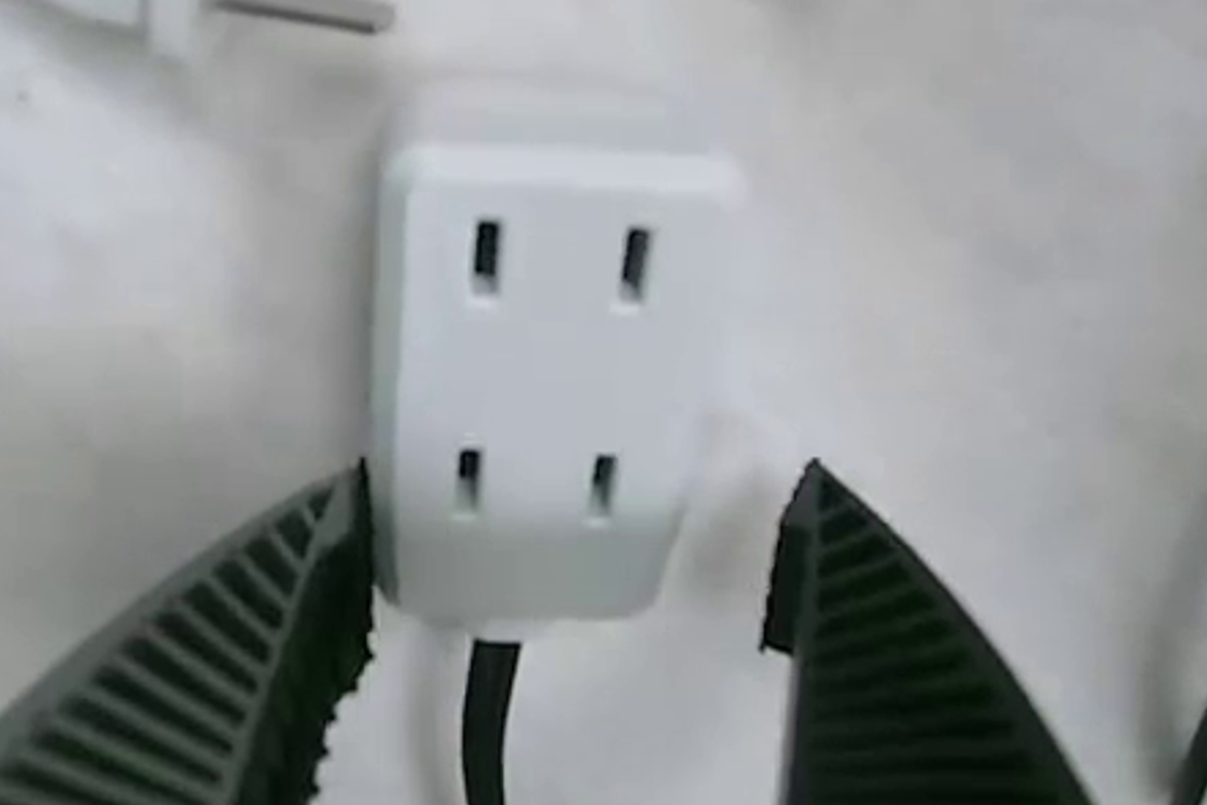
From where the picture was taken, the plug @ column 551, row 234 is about 99 mm away.
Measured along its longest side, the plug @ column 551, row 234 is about 51 mm.
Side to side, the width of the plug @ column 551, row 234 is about 29 mm.
